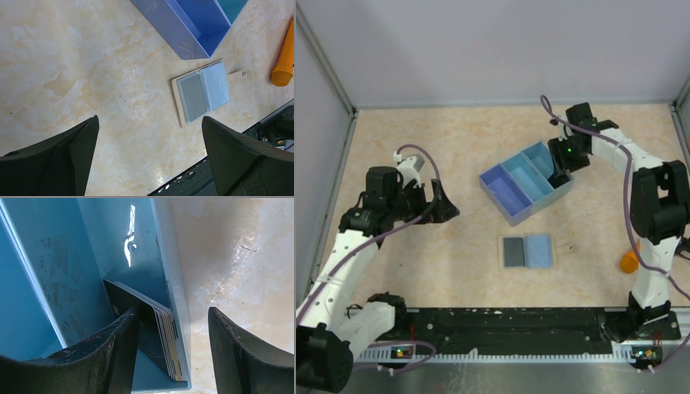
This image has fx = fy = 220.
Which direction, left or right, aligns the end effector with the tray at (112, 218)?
Left

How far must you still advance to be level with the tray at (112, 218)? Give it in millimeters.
Approximately 69mm

